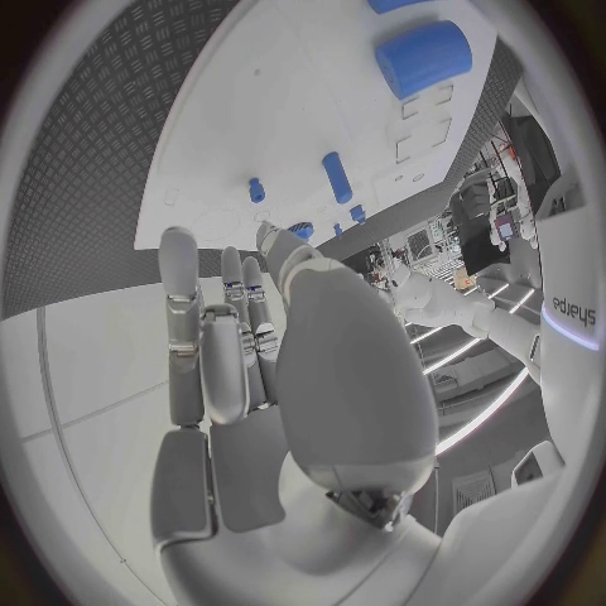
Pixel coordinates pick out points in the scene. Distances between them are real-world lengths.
The direct distance between pixel (274, 162) and pixel (313, 224) works out to 7.0 inches.
Comparing pixel (155, 231) with pixel (403, 205), the object at greater depth is pixel (403, 205).
Comparing pixel (352, 239) with pixel (450, 320), the nearer to the camera is pixel (450, 320).
Pixel (403, 205) and pixel (155, 231) sit about 19.5 inches from each other.
Measured point to point, pixel (450, 320) and pixel (352, 239) are 14.0 inches apart.
Measured from the camera, the farther of pixel (313, 224) and pixel (274, 162) is pixel (313, 224).
Pixel (207, 148) sits 3.7 inches from the camera.
